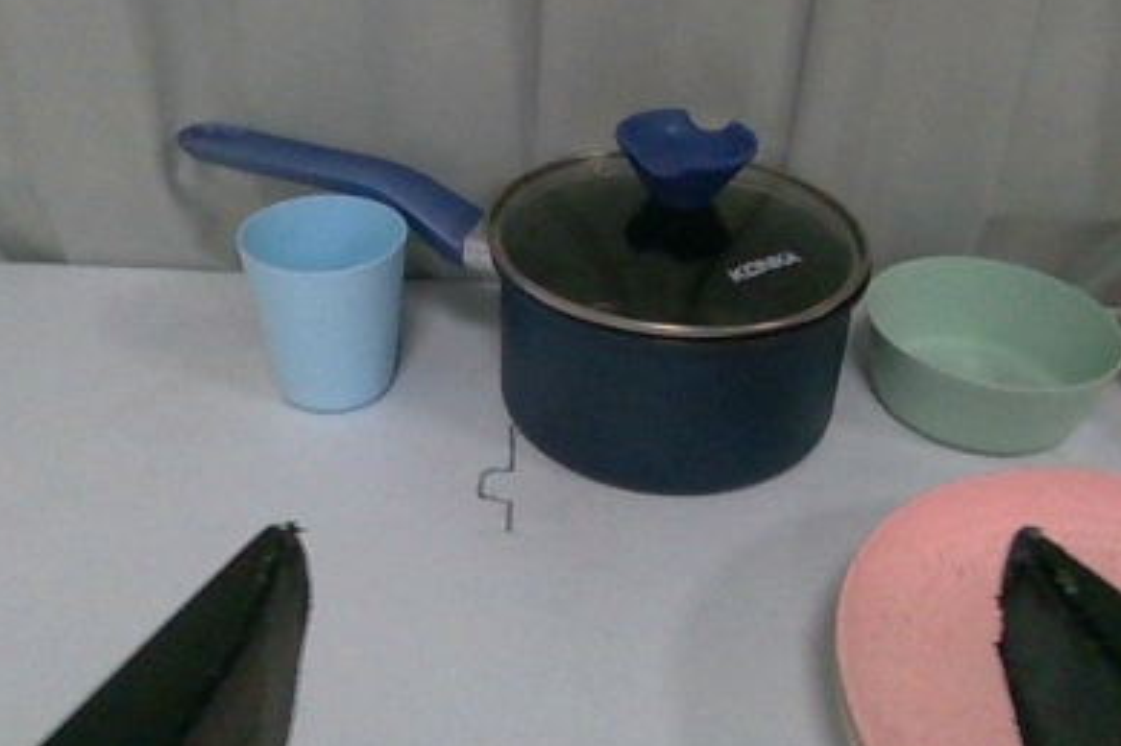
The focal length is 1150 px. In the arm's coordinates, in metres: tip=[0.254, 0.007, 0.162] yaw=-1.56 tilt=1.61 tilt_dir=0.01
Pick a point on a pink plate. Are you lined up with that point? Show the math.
Pink plate: at (929, 652)
Where the gripper would land, going straight down: below the picture
Gap right in the picture ≈ 0.147 m
Gap up in the picture ≈ 0.223 m
Picture right, in the arm's axes = (cos(yaw), sin(yaw)) = (cos(-1.56), sin(-1.56)) = (0.011, -1.000)
Picture up, in the arm's axes = (-sin(yaw), cos(yaw)) = (1.000, 0.011)
Move = gap right × picture right + gap up × picture up = 0.147 × (0.011, -1.000) + 0.223 × (1.000, 0.011) = (0.225, -0.145) m
New position = tip + move = (0.254, 0.007) + (0.225, -0.145) = (0.479, -0.138) m
Length of the move = √(0.225² + (-0.145)²) = 0.268 m
Lined up (within 0.02 m)? 0.268 ≥ 0.02, so no
